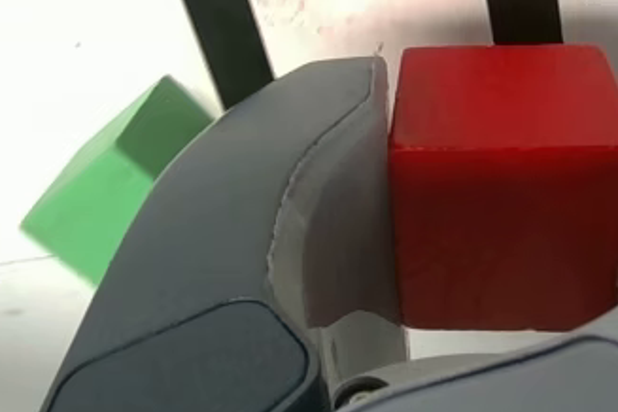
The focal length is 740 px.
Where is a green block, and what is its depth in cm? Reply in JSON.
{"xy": [85, 208], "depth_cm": 18.4}
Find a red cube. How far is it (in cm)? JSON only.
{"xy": [511, 152], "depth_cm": 11.5}
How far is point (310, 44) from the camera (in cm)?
20.2
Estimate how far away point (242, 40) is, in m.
0.203
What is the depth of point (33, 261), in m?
0.247
